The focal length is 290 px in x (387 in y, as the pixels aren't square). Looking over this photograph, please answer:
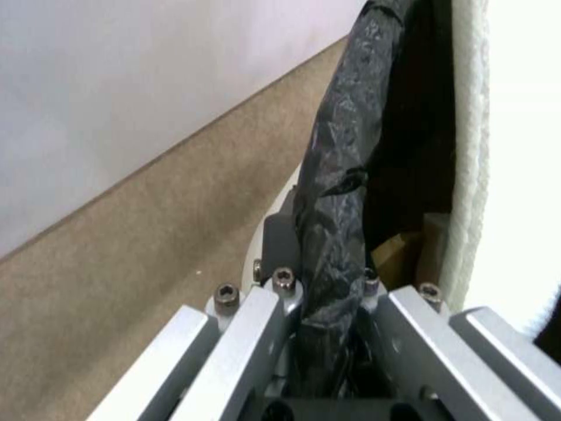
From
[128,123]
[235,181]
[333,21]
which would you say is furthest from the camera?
[333,21]

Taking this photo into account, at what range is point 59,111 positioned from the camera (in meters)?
0.271

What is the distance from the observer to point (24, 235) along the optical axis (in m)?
0.316

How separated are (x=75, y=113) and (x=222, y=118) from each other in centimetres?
20.3

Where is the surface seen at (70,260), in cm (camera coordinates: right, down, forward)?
(-24.8, 4.5, 33.4)

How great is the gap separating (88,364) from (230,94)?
31.6 cm

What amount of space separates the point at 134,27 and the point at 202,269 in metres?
0.222

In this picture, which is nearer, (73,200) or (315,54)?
(73,200)

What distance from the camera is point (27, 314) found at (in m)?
0.312

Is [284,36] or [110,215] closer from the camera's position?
[110,215]

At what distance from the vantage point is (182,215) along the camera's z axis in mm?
387

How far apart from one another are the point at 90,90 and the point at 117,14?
6.3 cm

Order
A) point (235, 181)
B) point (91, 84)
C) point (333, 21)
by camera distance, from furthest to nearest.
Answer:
point (333, 21) > point (235, 181) > point (91, 84)

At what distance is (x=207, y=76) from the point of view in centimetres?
37.9

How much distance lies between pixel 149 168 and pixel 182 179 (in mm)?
43

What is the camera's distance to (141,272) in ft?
1.166

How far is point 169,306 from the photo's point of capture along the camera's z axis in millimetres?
359

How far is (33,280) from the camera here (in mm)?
319

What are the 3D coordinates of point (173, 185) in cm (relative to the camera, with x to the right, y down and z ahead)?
(-14.7, -2.6, 39.1)

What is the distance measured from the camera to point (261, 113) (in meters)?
0.476

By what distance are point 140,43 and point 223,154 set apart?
16.5 centimetres

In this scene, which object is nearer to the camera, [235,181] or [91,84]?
[91,84]

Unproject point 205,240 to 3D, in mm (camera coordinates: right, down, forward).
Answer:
(-103, 30, 391)
